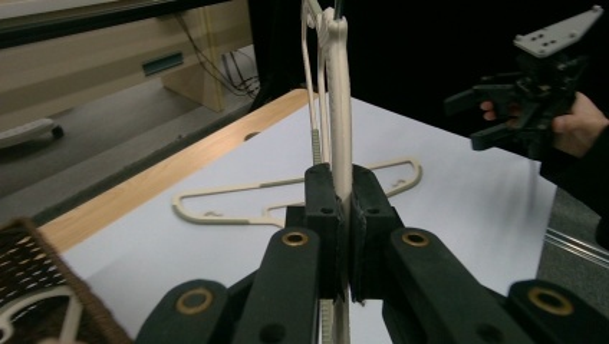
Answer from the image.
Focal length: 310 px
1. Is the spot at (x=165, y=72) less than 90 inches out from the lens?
yes
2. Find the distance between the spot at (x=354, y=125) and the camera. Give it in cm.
65.0 centimeters
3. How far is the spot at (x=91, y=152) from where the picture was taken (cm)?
153.2 centimeters
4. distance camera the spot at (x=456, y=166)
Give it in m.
0.552 meters
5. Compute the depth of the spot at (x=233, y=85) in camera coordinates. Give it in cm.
196.0 centimeters
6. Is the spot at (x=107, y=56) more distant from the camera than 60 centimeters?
yes
